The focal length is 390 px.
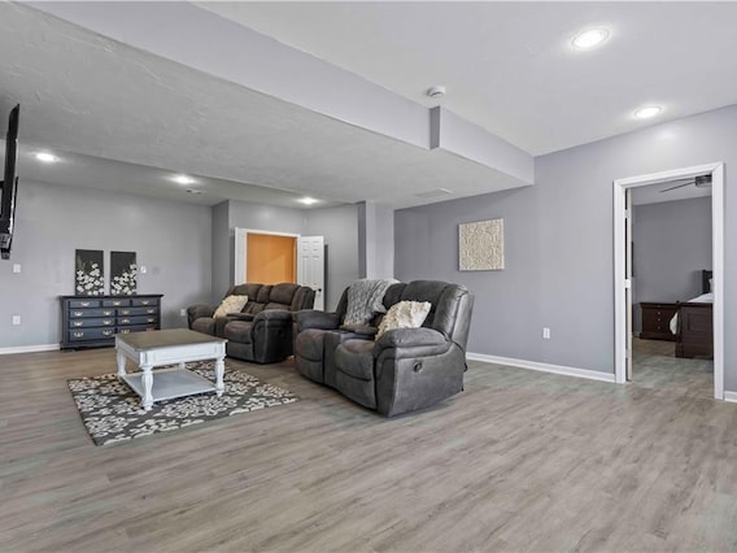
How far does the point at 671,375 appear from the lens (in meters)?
4.35

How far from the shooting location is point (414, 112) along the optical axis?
342 cm

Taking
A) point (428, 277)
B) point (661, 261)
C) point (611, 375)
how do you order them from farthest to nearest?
point (661, 261)
point (428, 277)
point (611, 375)

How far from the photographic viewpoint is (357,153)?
3.65m

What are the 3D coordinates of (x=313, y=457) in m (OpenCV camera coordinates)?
(-0.32, 1.05, 2.26)

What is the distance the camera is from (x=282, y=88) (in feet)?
8.41

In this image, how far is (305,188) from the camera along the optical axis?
16.4 ft

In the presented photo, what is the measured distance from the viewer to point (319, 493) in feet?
6.15

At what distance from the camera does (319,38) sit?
251 centimetres

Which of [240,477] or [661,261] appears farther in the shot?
[661,261]

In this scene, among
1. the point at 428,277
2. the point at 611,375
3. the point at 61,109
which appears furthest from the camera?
the point at 428,277

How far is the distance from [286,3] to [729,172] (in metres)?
3.91

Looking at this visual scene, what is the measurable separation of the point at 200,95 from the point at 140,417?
232cm

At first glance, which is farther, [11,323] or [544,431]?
[11,323]

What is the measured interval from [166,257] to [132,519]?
19.8ft

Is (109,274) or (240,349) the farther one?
(109,274)

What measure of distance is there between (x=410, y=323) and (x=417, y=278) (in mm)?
2962

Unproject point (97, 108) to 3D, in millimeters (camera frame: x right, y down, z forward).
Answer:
(-1854, -1151, 2645)

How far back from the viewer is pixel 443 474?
208cm

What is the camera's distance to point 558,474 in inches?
82.3

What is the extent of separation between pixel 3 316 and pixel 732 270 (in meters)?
8.61

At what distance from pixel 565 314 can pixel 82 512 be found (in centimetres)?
455

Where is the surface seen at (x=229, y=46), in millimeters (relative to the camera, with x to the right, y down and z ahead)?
(-837, -1382, 2327)
